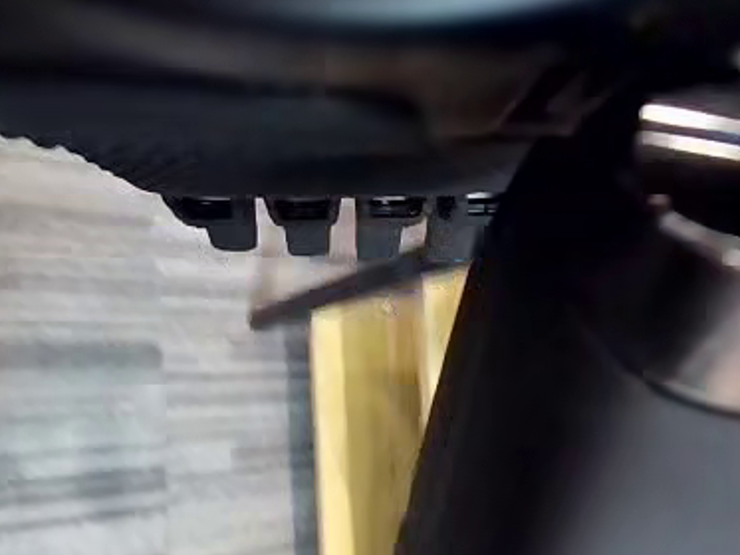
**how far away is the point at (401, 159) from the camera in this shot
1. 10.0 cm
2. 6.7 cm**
2.

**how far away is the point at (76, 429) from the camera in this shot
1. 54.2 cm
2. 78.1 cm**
1.

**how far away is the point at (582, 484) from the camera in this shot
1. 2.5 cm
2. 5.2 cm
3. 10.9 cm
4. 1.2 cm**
2.

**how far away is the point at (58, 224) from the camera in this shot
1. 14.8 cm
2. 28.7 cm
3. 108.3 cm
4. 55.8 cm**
4.

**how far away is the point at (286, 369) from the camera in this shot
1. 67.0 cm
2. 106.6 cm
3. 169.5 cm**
1.

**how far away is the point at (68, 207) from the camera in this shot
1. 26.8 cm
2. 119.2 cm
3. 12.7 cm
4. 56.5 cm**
4.

